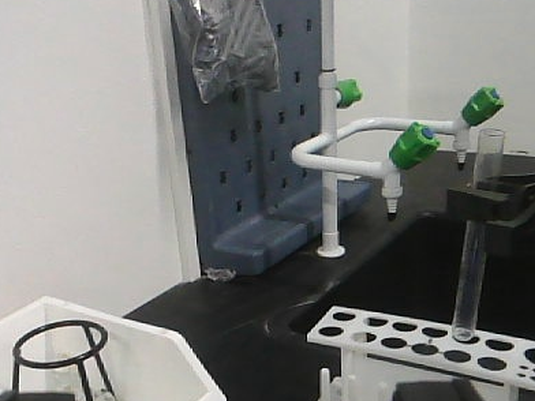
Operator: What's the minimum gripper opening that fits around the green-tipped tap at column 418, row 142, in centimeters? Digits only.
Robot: 5.6
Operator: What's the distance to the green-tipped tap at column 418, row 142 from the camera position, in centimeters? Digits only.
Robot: 78.5
